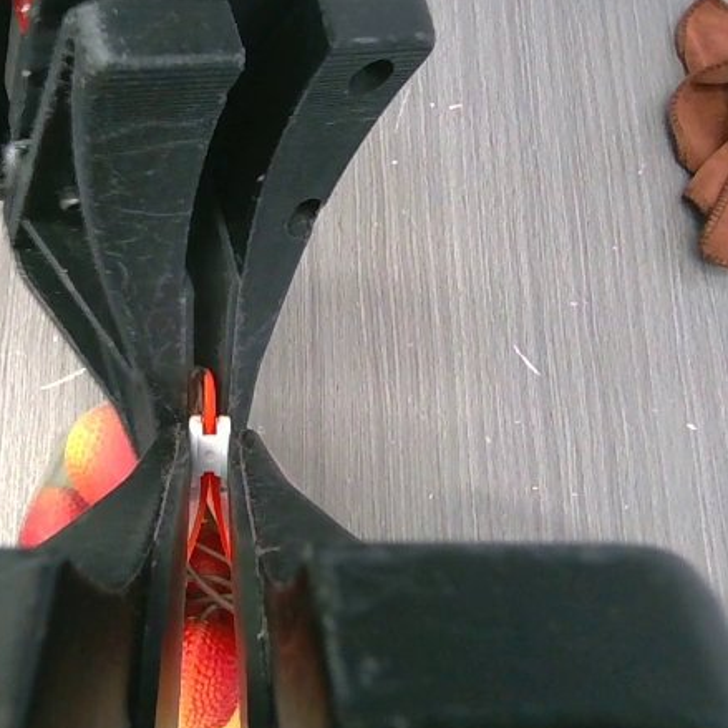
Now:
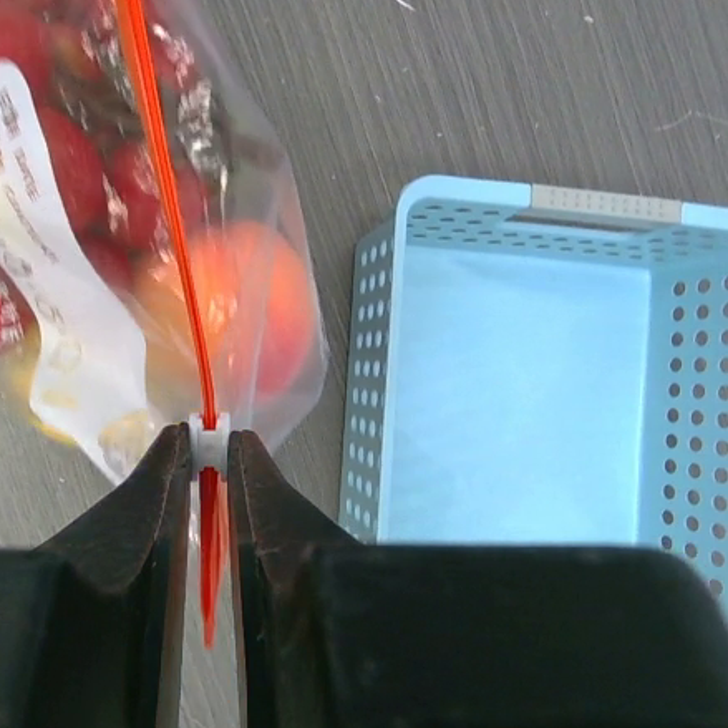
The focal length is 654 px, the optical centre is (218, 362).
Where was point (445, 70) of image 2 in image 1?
[553, 433]
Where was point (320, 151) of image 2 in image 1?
[425, 471]
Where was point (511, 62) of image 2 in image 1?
[614, 443]
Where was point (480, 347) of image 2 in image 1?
hidden
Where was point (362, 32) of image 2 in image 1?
[488, 379]
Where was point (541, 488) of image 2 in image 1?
out of view
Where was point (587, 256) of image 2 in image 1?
hidden
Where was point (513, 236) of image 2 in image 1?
hidden
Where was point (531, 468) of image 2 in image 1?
out of view
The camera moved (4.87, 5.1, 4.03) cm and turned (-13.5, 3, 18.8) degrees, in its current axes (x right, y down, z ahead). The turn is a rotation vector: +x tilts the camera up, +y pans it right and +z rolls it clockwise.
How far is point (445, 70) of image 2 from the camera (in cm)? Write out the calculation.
In image 1: (553, 433)
Lens distortion: small
Corrected for the turn = (553, 433) rotated by (13.5, -3, -18.8) degrees = (498, 175)
Shift in y = 175 - 70 = 105 px
Pixels from centre = 175 - 362 = -187 px
Depth = (focal length × move down - pixels from centre × move ahead) / shift = (654 × 5.1 - (-187) × 4.03) / 105 = (3335.4 - (-753.61)) / 105 = 4089.01 / 105 = 38.9 cm
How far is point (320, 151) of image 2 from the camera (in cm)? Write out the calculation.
In image 1: (425, 471)
Lens distortion: small
Corrected for the turn = (425, 471) rotated by (13.5, -3, -18.8) degrees = (387, 252)
Shift in y = 252 - 151 = 101 px
Pixels from centre = 252 - 362 = -110 px
Depth = (focal length × move down - pixels from centre × move ahead) / shift = (654 × 5.1 - (-110) × 4.03) / 101 = (3335.4 - (-443.3)) / 101 = 3778.7 / 101 = 37.4 cm
